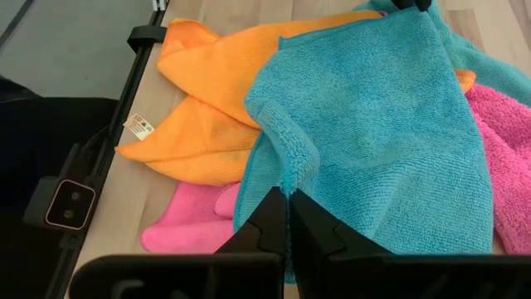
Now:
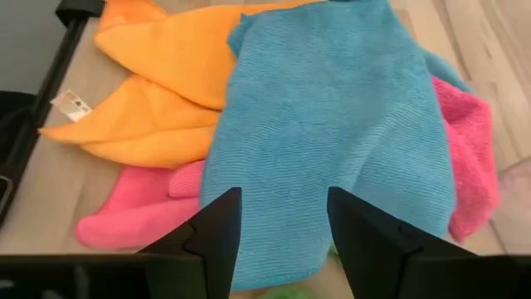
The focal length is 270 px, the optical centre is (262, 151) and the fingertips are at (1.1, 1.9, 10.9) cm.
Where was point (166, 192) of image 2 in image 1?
[213, 209]
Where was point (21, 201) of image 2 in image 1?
[101, 210]
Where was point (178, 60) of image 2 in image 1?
[227, 81]
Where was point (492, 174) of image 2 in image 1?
out of view
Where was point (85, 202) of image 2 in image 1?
[148, 214]
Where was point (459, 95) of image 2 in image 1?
[526, 114]
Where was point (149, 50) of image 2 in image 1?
[202, 73]
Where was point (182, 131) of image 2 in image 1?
[229, 152]
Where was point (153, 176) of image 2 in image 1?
[203, 193]
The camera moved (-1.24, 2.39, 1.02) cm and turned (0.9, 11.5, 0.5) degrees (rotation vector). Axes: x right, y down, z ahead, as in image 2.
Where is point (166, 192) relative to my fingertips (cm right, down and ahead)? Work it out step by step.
Same point in image 1: (213, 209)
Lens distortion: small
With the camera's turn undone = (213, 209) rotated by (-0.9, -11.5, -0.5) degrees = (154, 218)
Disparity in y = 218 − 192 = 26 px
Pixels from centre = 218 − 151 = 67 px
Depth = (focal length × move down − pixels from centre × move ahead) ÷ disparity = (270 × 2.39 − 67 × 1.02) ÷ 26 = (645.3 − 68.34) ÷ 26 = 576.96 ÷ 26 = 22.2 cm
Right of the camera = (x − centre x) × depth ÷ focal length = (166 − 262) × 22.2 ÷ 270 = -7.9 cm
Down from the camera = (y − centre y) × depth ÷ focal length = (192 − 151) × 22.2 ÷ 270 = 3.4 cm
From the fingertips = (right, down, depth) − fingertips = (-7.9, 3.4, 22.2) − (1.1, 1.9, 10.9) = (-9.0, 1.5, 11.3) cm
Would closing now pinch that exact spot? no
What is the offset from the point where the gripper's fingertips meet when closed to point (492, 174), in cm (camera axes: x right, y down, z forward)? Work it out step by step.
Same point in image 1: out of view, so can't triangulate
Depth ≈ 23.9 cm
Right of the camera ≈ 20.7 cm
Down from the camera ≈ 2.0 cm
From the fingertips = (right, down, depth) − fingertips = (20.7, 2.0, 23.9) − (1.1, 1.9, 10.9) = (19.6, 0.1, 13.0) cm
Would closing now pinch that exact spot? no
